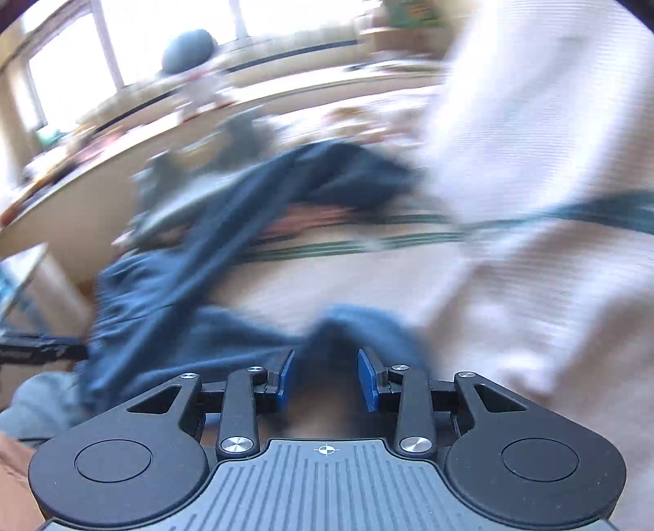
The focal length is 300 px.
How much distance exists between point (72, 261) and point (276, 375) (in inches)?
53.11

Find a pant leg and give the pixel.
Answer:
[359, 327]

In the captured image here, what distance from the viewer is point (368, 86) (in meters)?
0.704

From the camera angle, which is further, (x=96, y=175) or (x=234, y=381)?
(x=96, y=175)

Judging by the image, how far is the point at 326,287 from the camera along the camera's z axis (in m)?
0.340

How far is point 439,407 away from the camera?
84 millimetres

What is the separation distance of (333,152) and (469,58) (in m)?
0.268

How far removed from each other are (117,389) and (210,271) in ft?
0.579

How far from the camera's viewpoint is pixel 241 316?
0.323 meters

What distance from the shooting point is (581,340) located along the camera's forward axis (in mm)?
160

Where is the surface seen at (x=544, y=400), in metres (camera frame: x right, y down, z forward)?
(0.165, 0.089, 0.178)

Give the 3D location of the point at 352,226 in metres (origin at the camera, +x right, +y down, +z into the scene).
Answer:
(0.032, -0.076, 0.404)

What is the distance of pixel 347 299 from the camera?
1.060 ft

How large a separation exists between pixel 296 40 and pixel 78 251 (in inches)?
48.74

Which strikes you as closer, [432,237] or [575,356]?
[575,356]

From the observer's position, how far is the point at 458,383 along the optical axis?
83mm

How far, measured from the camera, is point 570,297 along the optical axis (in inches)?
7.02

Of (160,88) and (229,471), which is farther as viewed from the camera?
(160,88)
